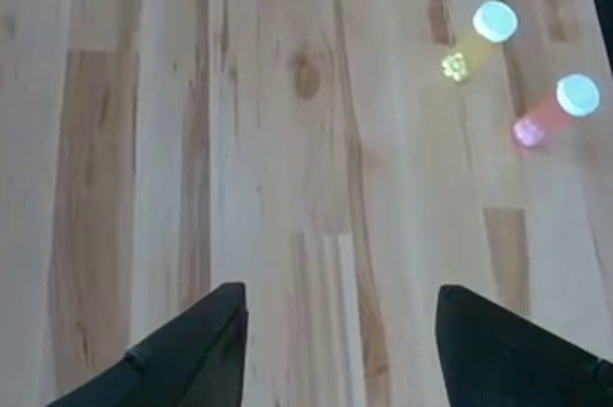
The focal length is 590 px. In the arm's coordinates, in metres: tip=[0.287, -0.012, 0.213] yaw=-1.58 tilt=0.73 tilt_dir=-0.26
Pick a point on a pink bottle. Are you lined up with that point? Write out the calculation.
Pink bottle: at (567, 103)
Spot straight below the gripper: (229, 389)
Offset right in the image ≈ 0.197 m
Offset up in the image ≈ 0.170 m
Image right, in the arm's axes = (cos(yaw), sin(yaw)) = (cos(-1.58), sin(-1.58)) = (-0.009, -1.000)
Image up, in the arm's axes = (-sin(yaw), cos(yaw)) = (1.000, -0.009)
Move = offset right · image right + offset up · image up = 0.197 · (-0.009, -1.000) + 0.170 · (1.000, -0.009) = (0.168, -0.199) m
Goal = tip + move = (0.287, -0.012) + (0.168, -0.199) = (0.455, -0.211) m
Length of the move = √(0.168² + (-0.199)²) = 0.260 m
Lined up (within 0.02 m)? 0.260 ≥ 0.02, so no
